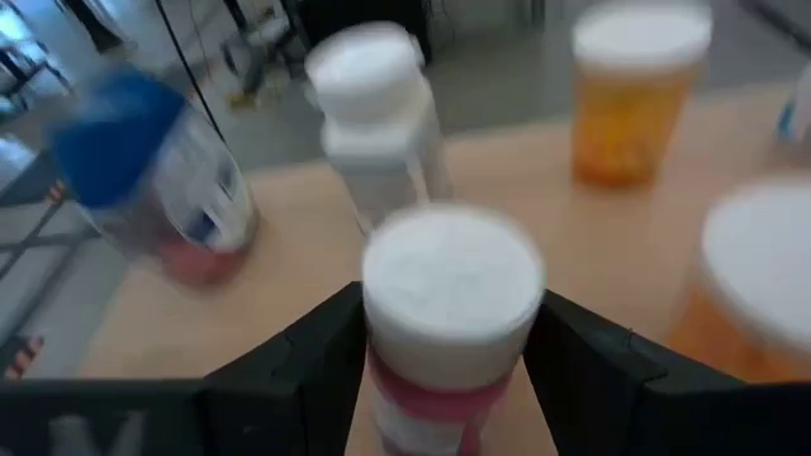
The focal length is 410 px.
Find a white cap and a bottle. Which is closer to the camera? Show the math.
White cap: at (454, 283), depth ~ 8.4 cm
Bottle: at (382, 134), depth ~ 14.9 cm
Compare the depths: 8.4 < 14.9
Answer: white cap
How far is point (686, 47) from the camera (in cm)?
13.8
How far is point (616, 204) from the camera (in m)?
0.183
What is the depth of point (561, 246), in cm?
17.6
